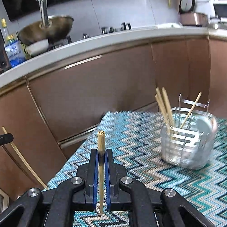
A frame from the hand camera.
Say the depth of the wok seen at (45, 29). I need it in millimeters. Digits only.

508

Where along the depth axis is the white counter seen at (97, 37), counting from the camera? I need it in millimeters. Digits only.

482

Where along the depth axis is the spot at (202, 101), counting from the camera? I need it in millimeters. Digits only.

975

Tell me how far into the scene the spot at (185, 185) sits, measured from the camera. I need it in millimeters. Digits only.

279

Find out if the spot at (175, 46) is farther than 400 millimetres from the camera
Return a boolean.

True

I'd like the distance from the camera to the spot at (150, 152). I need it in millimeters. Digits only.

403

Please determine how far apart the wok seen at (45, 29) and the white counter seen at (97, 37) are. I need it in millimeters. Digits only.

274

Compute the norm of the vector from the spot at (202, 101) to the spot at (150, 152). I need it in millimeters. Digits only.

868

